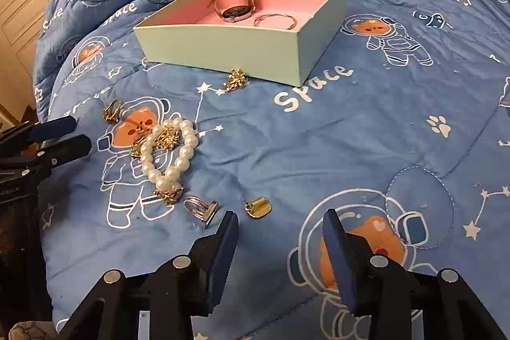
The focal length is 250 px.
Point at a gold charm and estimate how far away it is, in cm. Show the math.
Location: (256, 208)
Edge pixels: (246, 212), (270, 203)
Size in pixels = sqrt((270 - 246)^2 + (212 - 203)^2) = 26 px
Physical size ≈ 1.5 cm
Distance = focal length * physical size / size in pixels = 250 * 1.5 / 26 = 14.4 cm
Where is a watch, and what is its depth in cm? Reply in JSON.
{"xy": [238, 12], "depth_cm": 28.0}
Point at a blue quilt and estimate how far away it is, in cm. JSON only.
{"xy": [444, 122], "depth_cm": 15.8}
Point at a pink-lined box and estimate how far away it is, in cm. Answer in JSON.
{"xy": [185, 32], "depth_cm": 18.7}
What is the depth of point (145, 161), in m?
0.156
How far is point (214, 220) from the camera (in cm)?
13.3
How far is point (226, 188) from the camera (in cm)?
14.5
